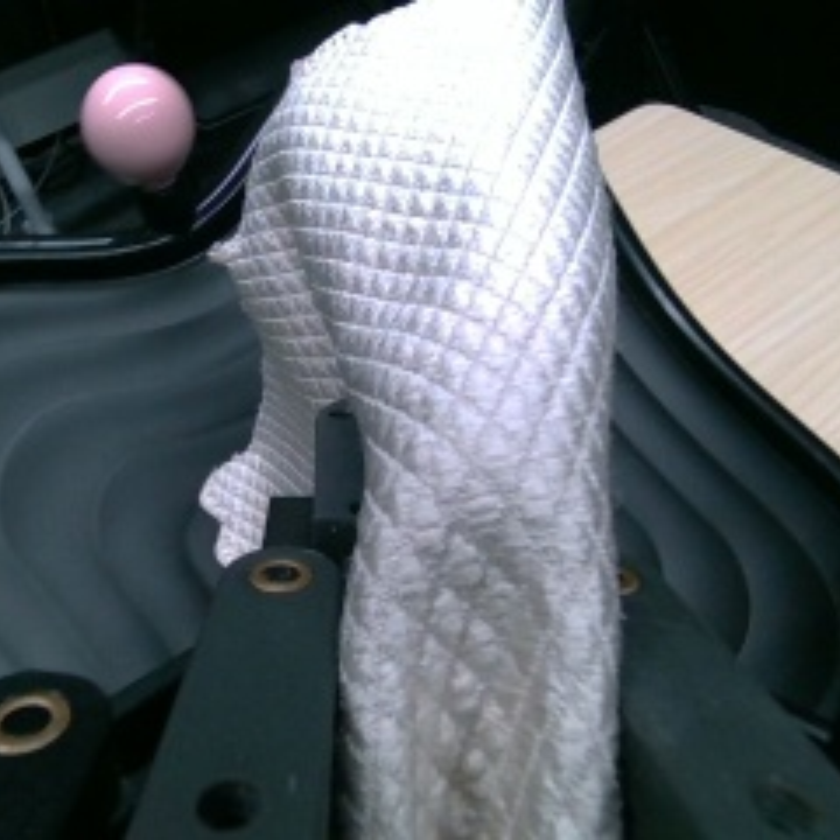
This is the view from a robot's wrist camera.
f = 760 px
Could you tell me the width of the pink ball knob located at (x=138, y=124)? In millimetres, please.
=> 31 mm
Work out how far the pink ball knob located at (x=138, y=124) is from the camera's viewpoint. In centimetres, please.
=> 20.7 cm
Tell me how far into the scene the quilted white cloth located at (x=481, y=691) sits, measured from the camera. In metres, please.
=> 0.069 m
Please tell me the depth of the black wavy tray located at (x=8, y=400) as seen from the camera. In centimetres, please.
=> 23.0 cm
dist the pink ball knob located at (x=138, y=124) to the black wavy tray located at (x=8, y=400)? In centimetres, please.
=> 9.1 cm
